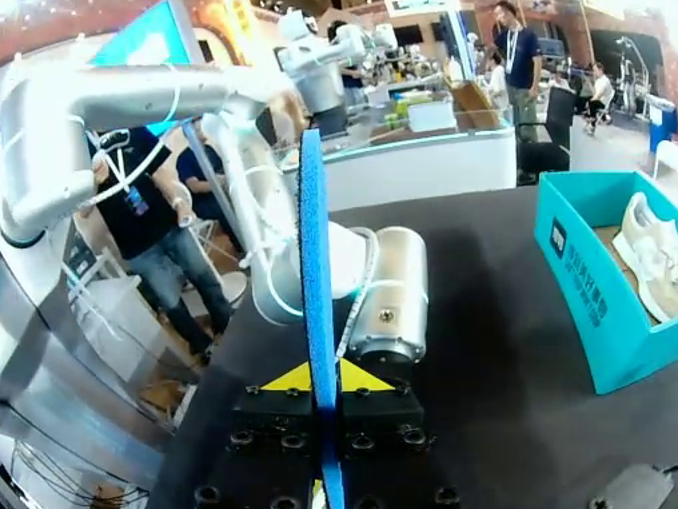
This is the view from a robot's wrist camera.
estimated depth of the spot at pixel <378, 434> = 70 mm
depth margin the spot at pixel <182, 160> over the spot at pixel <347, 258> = 1531 mm
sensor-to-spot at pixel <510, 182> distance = 1123 mm
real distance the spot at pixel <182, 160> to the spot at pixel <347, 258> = 2108 mm
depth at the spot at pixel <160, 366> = 1025 mm
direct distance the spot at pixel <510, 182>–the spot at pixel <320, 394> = 1380 mm
